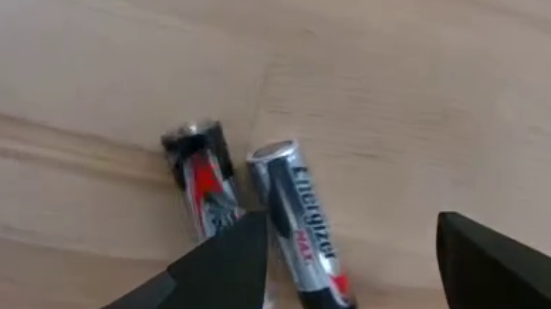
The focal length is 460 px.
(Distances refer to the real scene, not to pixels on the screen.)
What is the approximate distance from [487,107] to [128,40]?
0.304 feet

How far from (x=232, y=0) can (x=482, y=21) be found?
62mm

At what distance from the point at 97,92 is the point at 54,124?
1.4 centimetres

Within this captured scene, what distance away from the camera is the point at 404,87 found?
11.6 centimetres

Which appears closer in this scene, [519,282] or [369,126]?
[519,282]

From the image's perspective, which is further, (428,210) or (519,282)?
(428,210)

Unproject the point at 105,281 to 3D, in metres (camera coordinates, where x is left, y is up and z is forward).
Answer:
(0.047, -0.035, 0.131)

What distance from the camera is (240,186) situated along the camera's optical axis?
0.403 ft

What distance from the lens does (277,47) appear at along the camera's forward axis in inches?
4.49

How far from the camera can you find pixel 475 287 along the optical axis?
8.3cm

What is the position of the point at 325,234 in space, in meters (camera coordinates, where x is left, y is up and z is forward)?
(-0.013, -0.020, 0.115)

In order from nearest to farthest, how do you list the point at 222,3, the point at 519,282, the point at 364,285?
the point at 519,282, the point at 222,3, the point at 364,285

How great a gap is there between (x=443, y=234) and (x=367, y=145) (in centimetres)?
3.2

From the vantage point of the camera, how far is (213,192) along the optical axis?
11.2 centimetres

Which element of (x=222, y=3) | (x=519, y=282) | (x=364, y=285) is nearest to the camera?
(x=519, y=282)

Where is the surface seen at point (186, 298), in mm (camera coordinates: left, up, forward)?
(12, -20, 66)

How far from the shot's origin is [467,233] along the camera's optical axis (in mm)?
89

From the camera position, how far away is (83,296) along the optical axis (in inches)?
5.23

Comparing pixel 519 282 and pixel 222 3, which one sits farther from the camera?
pixel 222 3

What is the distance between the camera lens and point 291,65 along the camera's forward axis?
0.115m

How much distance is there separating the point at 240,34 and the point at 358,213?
57 millimetres

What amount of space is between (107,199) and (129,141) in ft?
0.057

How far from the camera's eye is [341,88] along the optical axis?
0.117m
